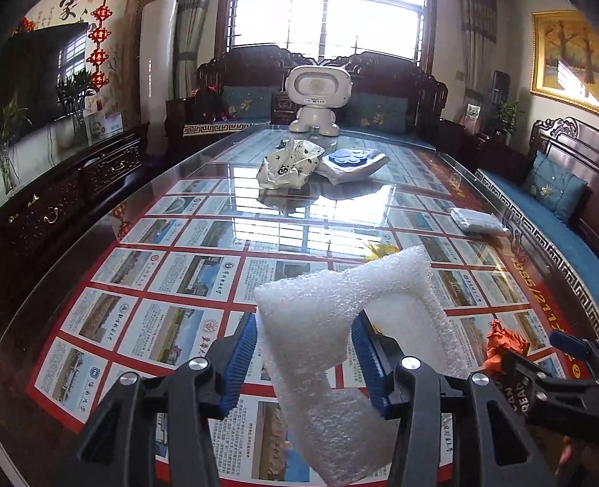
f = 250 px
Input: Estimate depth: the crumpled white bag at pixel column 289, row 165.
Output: Depth: 43.8 cm.
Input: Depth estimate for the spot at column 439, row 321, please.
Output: Around 10.3 cm.
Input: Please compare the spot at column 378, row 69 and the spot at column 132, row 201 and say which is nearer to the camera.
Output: Pretty sure it's the spot at column 132, row 201.
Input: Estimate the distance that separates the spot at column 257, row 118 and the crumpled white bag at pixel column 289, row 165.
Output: Somewhere around 162.2 cm.
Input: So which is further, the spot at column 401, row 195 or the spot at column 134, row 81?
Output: Probably the spot at column 134, row 81.
